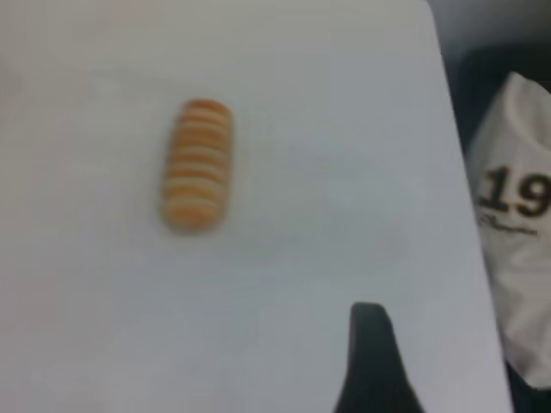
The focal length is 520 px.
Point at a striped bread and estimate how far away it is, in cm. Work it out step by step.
Pixel: (198, 167)
Opposite edges: (167, 161), (229, 168)
Apparent size = sqrt((229 - 167)^2 + (168 - 161)^2) = 62 px
True size: about 6.0 cm
Depth = focal length * true size / apparent size = 520 * 6.0 / 62 = 50.3 cm
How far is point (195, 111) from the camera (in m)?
0.527
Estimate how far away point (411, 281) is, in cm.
50.8
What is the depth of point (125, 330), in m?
0.450
